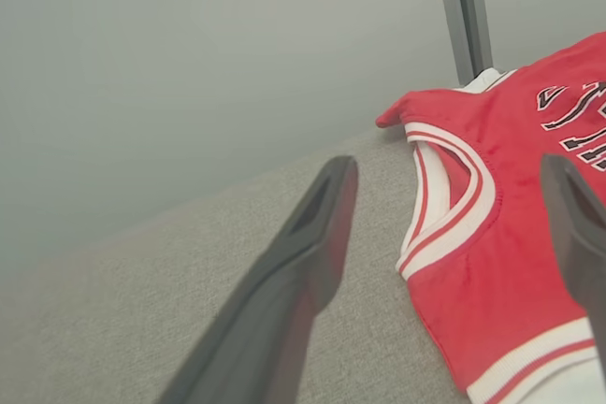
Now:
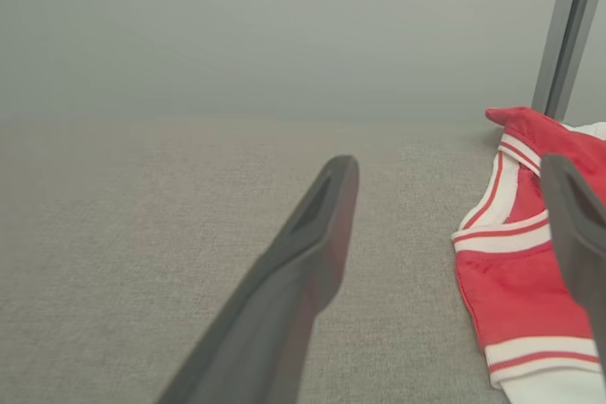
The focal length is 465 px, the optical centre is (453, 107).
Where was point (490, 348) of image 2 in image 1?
[472, 387]
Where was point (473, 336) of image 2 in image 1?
[451, 376]
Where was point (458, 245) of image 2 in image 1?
[407, 270]
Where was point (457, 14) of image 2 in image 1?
[340, 6]
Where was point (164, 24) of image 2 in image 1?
[34, 153]
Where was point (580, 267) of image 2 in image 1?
on the gripper
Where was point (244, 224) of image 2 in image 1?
[164, 357]
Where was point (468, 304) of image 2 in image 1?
[434, 338]
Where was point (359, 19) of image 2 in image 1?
[240, 55]
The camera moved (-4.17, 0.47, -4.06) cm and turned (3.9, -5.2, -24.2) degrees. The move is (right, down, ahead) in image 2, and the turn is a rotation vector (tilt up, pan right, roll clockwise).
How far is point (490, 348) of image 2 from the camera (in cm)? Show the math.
Match in image 1: (472, 387)
Lens distortion: small
With the camera's turn undone = (472, 387) rotated by (-3.9, 5.2, 24.2) degrees = (387, 421)
Disparity in x = 387 − 490 = -103 px
Pixels from centre = 387 − 453 = -66 px
Depth = (focal length × move right − pixels from centre × move ahead) / disparity = (465 × (-4.17) − (-66) × (-4.06)) / (-103) = (-1939.05 − 267.96) / (-103) = -2207.01 / (-103) = 21.4 cm
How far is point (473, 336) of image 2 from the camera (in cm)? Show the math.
Match in image 1: (451, 376)
Lens distortion: small
With the camera's turn undone = (451, 376) rotated by (-3.9, 5.2, 24.2) degrees = (372, 400)
Disparity in x = 372 − 473 = -101 px
Pixels from centre = 372 − 453 = -81 px
Depth = (focal length × move right − pixels from centre × move ahead) / disparity = (465 × (-4.17) − (-81) × (-4.06)) / (-101) = (-1939.05 − 328.86) / (-101) = -2267.91 / (-101) = 22.5 cm
